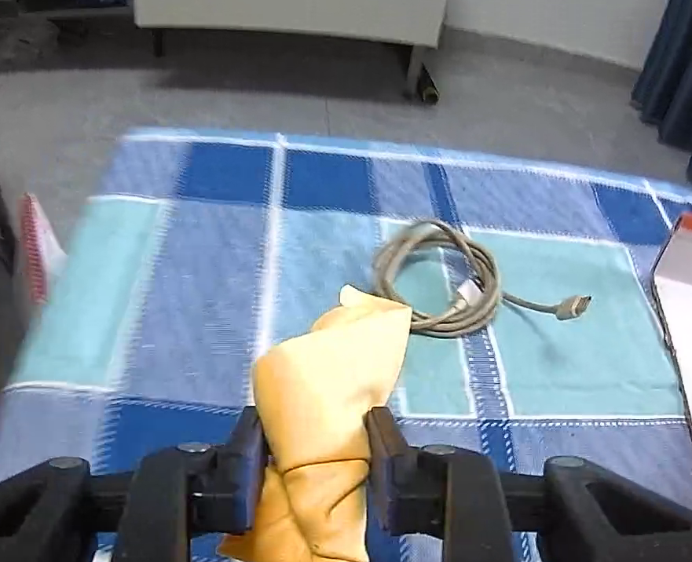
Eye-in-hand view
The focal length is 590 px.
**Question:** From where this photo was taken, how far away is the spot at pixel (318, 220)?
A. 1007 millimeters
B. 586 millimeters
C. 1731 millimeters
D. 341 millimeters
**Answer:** D

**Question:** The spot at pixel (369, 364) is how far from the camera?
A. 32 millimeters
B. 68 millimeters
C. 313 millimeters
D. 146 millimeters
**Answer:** D

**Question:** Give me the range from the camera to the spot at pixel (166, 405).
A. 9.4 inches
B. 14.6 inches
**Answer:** A

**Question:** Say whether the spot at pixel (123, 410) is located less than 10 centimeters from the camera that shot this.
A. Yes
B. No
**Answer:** B

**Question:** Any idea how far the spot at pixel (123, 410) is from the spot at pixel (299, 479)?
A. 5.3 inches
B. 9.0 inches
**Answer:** A

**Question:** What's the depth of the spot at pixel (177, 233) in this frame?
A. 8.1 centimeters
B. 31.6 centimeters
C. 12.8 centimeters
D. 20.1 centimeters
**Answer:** B

